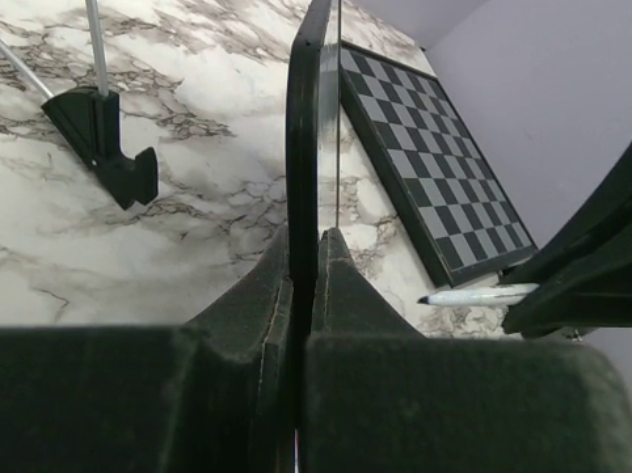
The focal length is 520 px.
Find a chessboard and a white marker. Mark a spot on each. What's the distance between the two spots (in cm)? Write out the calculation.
Chessboard: at (468, 235), depth ≈ 58.0 cm
White marker: at (509, 294), depth ≈ 26.4 cm
Gap across the image ≈ 6.2 cm
Depth gap = 58.0 − 26.4 = 31.6 cm
Straight-line distance = √(gap across the image² + depth gap²) = √(6.2² + 31.6²) = 32.2 cm
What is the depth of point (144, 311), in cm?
26.7
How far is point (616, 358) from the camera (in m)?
0.746
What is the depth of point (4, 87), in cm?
27.8
